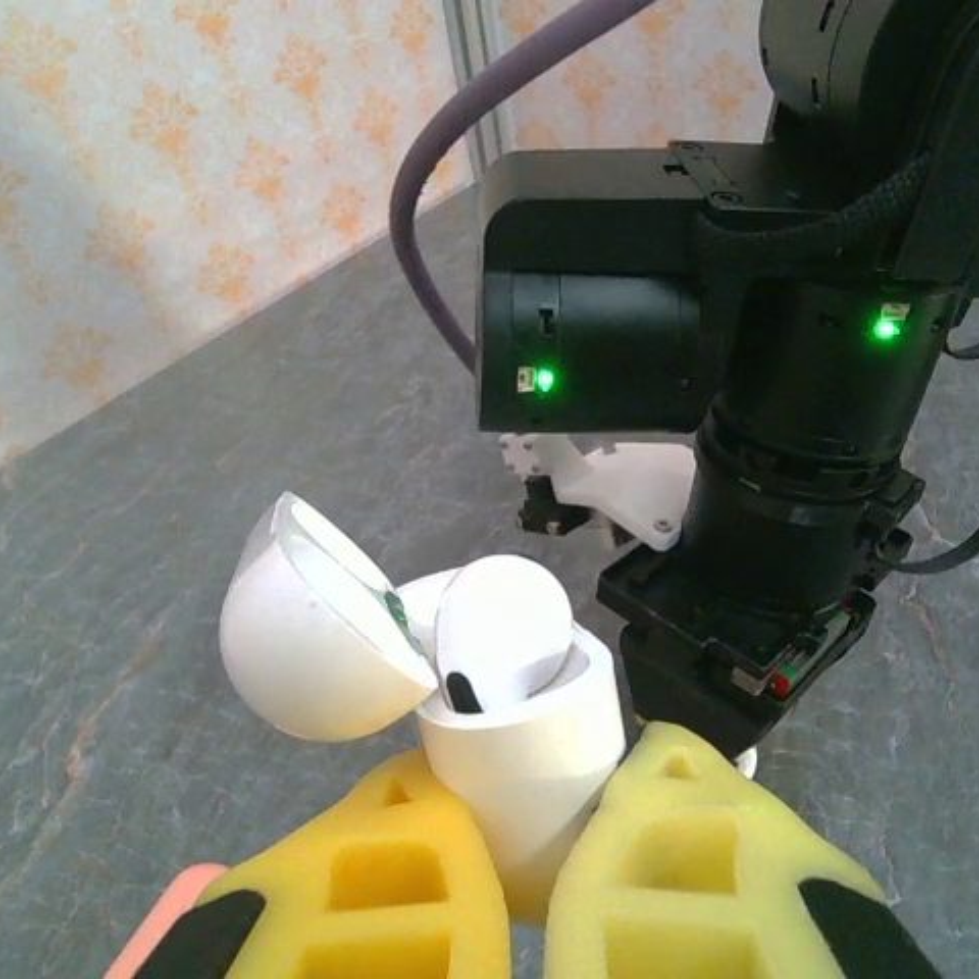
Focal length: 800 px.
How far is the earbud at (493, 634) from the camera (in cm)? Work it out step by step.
Actual size ≈ 1.4 cm
Edge pixels: (435, 634), (572, 634)
Size in the image = 572 − 435 = 137 px
Depth = focal length × actual size / size in the image = 800 × 1.4 / 137 = 8.2 cm
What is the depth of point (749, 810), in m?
0.07
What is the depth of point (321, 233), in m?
0.75
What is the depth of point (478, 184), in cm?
86.5
